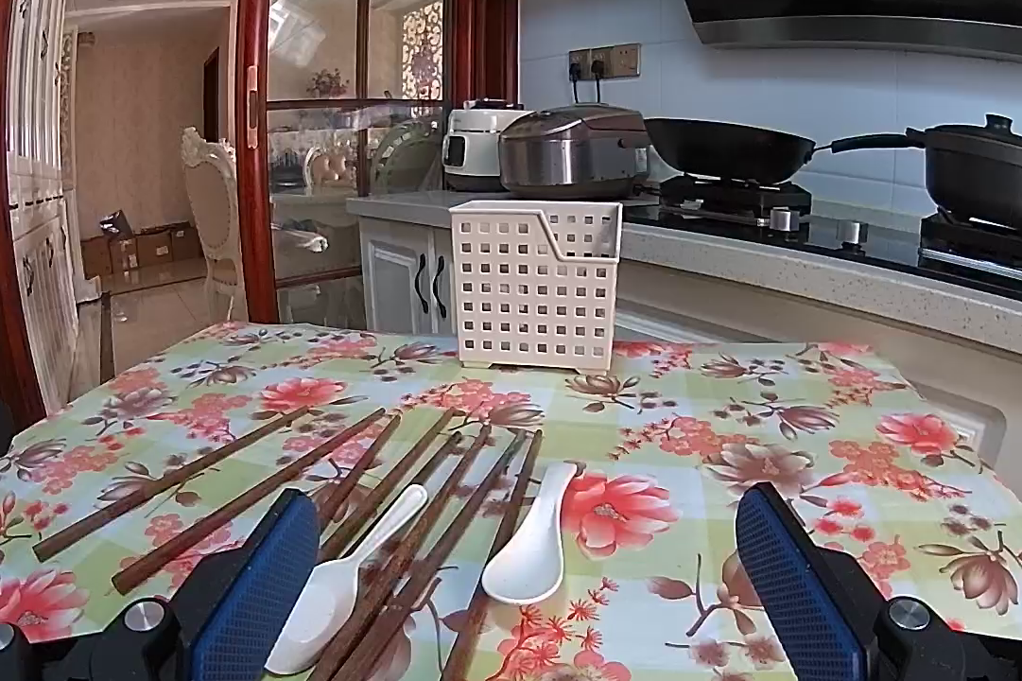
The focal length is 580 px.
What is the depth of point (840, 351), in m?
0.562
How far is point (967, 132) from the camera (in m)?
0.565
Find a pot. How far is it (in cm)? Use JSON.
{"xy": [575, 149], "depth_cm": 115.6}
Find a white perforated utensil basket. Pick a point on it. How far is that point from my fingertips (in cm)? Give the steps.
Where the fingertips would meet: at (534, 502), depth: about 12.9 cm
White perforated utensil basket: at (533, 269), depth: about 49.6 cm
Ahead = object depth - fingertip depth = 49.6 - 12.9 = 36.7 cm
Right of the fingertips: about 0.2 cm
Down from the fingertips: about -9.9 cm
Distance = sqrt(ahead^2 + right^2 + down^2) = sqrt(36.7^2 + 0.2^2 + (-9.9)^2) = 38.0 cm
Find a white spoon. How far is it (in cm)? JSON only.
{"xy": [328, 598], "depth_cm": 22.2}
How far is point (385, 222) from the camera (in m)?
1.353
